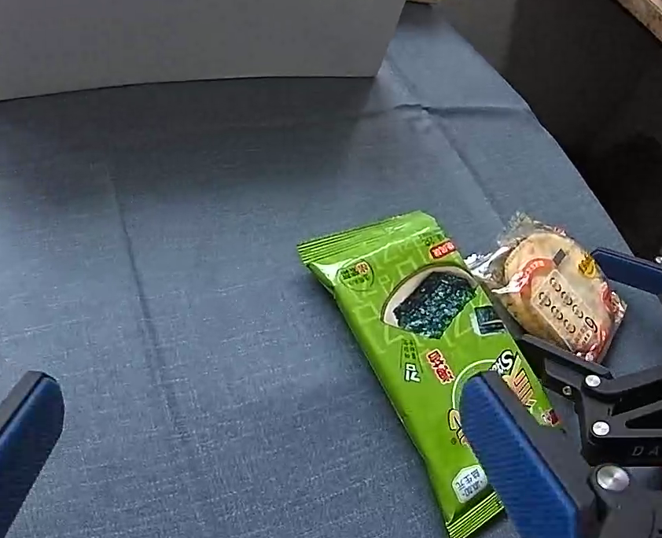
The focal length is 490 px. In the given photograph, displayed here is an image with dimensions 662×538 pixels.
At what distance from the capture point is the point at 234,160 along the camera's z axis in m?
0.254

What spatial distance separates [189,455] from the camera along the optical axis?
0.170 m

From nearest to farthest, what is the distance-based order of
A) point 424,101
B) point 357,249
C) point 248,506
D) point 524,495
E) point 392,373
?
point 524,495, point 248,506, point 392,373, point 357,249, point 424,101

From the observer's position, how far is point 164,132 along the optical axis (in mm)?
251

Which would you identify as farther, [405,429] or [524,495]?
[405,429]

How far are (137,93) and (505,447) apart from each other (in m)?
0.269

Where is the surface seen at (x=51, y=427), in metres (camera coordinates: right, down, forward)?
(-0.065, 0.040, 0.098)

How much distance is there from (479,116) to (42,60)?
1.001 feet

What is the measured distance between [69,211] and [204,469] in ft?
0.448

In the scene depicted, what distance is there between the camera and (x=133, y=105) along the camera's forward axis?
25.6cm

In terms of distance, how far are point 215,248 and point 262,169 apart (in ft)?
0.192

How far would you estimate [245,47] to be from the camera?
273mm

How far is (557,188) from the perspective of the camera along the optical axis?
1.070 feet

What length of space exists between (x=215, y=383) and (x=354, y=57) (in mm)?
236

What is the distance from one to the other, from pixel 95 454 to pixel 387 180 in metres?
0.209

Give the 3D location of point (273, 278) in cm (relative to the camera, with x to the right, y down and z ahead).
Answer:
(-2.6, 0.5, 22.2)

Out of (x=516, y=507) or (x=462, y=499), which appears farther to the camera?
(x=462, y=499)

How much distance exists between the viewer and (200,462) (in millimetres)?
170

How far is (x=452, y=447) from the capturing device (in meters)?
0.186

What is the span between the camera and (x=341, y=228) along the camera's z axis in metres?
0.249

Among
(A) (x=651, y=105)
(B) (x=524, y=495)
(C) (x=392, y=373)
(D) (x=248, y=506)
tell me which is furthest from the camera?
(A) (x=651, y=105)

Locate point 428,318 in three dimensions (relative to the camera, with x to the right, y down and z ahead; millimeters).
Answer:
(45, 23, 217)

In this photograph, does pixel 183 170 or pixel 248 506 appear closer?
pixel 248 506
